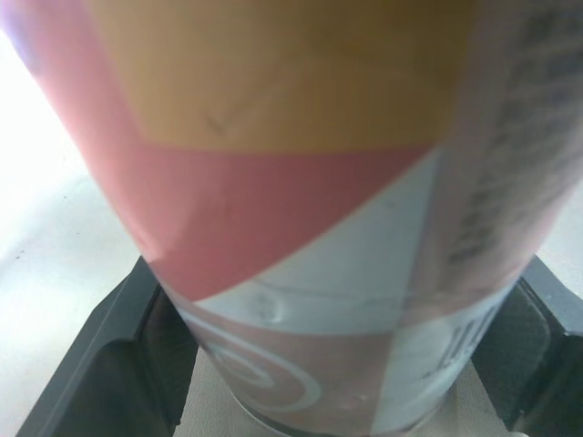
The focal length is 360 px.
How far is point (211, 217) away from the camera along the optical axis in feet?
0.156

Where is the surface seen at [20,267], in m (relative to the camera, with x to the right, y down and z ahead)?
(-0.089, 0.016, 0.116)

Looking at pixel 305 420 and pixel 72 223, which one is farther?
pixel 72 223

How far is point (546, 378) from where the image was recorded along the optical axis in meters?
0.058

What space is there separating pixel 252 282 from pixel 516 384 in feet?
0.165

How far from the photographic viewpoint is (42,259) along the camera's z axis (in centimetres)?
11.8

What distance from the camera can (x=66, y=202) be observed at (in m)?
0.139

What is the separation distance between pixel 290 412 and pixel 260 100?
5.4 cm

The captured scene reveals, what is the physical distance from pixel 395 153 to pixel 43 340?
0.106 m

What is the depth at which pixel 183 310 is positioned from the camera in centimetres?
6.1

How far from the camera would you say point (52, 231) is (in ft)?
0.417

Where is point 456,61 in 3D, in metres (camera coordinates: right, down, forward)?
(0.016, -0.016, 0.035)

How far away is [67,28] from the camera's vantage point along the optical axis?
40 millimetres

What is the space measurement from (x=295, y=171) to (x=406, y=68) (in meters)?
0.016

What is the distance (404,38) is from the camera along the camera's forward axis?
0.110 feet

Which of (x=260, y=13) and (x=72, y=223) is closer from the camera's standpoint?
(x=260, y=13)

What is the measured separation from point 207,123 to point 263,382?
0.144 ft

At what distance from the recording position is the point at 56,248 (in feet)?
0.397

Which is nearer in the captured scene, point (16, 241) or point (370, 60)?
point (370, 60)

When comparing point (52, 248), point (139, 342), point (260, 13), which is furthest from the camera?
point (52, 248)

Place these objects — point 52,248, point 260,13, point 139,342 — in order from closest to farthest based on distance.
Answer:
point 260,13, point 139,342, point 52,248

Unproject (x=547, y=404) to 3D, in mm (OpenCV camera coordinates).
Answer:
(42, 31, 58)

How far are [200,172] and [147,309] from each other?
0.099 ft
